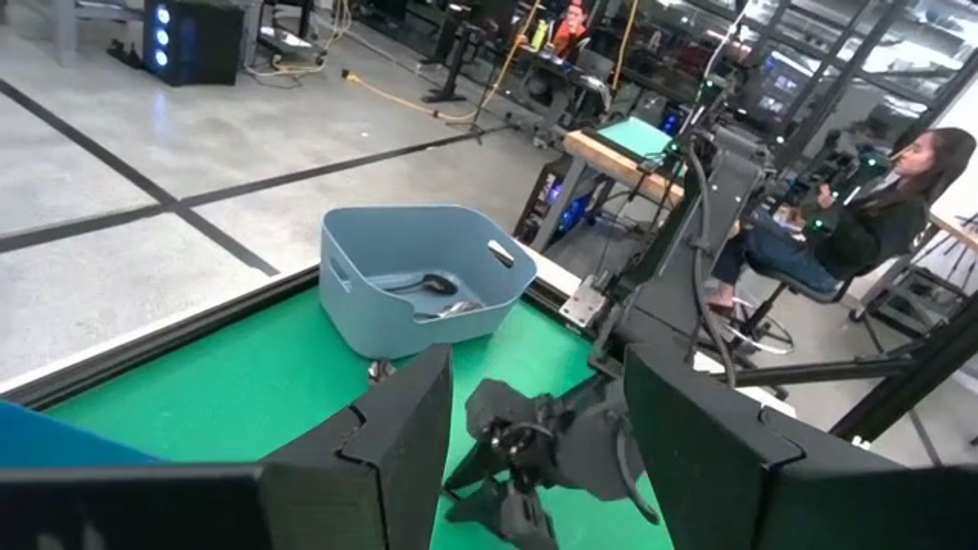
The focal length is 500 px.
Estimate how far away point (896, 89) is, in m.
3.985
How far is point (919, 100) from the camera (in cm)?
394.0
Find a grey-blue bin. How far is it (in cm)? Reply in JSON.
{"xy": [388, 243], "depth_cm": 70.2}
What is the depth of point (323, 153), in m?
2.834
